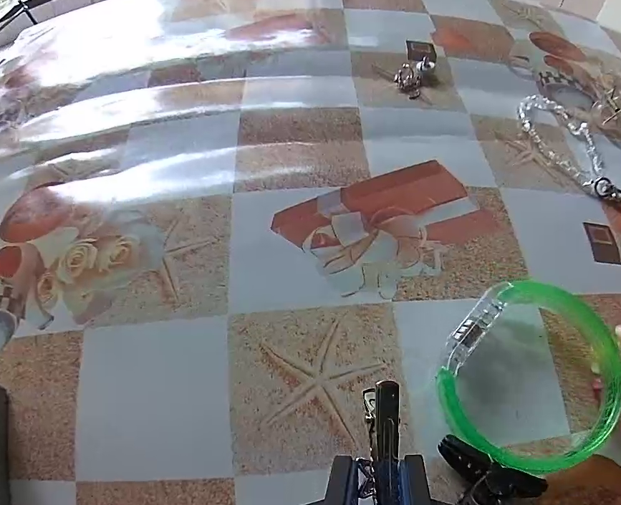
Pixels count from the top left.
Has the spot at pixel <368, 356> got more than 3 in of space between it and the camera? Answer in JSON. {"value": true}
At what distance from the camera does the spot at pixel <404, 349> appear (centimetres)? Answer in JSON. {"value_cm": 16.6}
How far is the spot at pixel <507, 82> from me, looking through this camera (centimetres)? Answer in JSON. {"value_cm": 27.3}
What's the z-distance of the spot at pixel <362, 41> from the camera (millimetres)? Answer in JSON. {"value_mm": 289}
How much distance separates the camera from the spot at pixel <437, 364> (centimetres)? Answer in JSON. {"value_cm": 16.1}
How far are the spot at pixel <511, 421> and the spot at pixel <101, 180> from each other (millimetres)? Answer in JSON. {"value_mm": 232}
